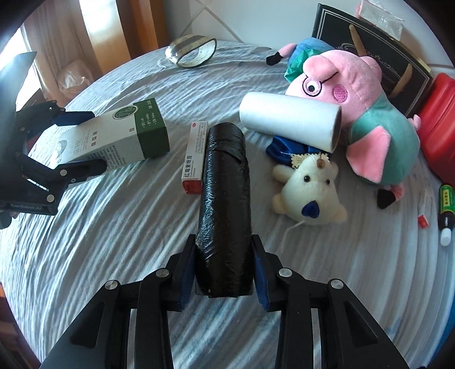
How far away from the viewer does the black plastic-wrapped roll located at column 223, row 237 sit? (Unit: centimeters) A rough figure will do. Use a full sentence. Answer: The z-distance from the camera to the black plastic-wrapped roll located at column 223, row 237 is 10 centimeters.
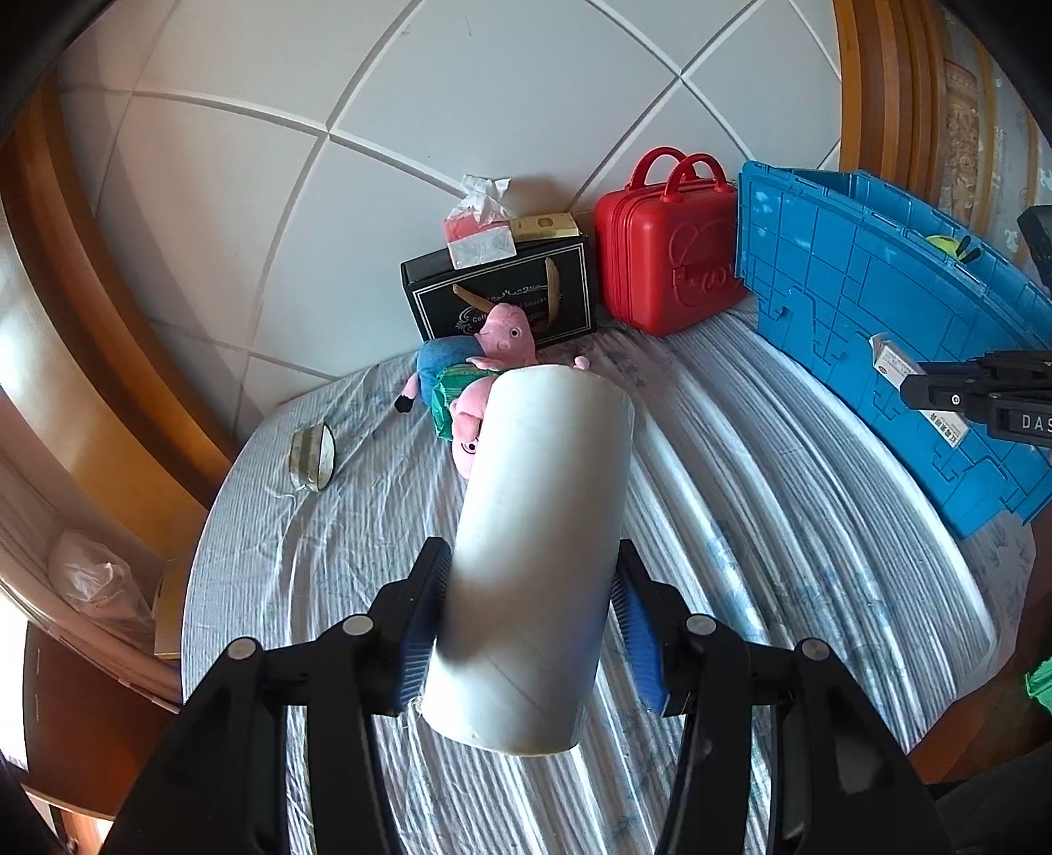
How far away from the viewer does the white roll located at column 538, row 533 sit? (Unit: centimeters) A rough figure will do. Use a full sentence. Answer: The z-distance from the camera to the white roll located at column 538, row 533 is 9 centimeters.
